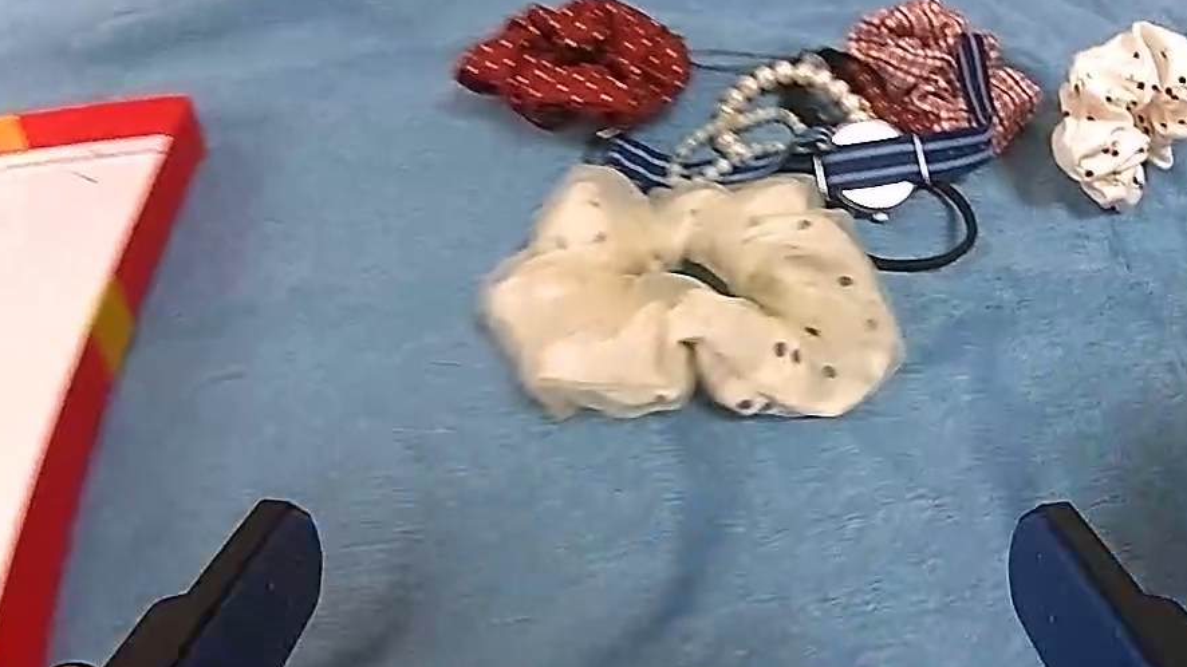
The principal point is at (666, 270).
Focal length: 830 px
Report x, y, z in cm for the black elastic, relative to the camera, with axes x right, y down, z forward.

(10.5, -1.4, 31.9)

